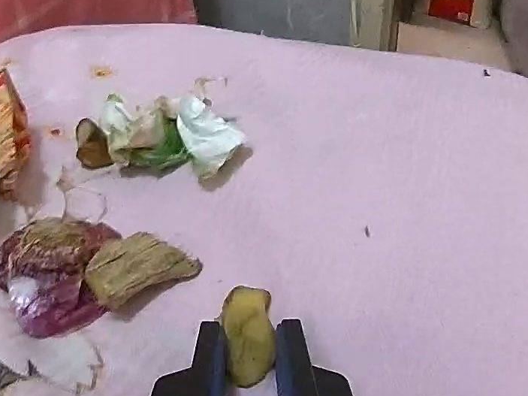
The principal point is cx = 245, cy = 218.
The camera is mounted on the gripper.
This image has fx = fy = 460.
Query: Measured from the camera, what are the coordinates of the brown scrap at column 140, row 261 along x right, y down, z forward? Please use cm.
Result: (-3.0, 1.4, 13.5)
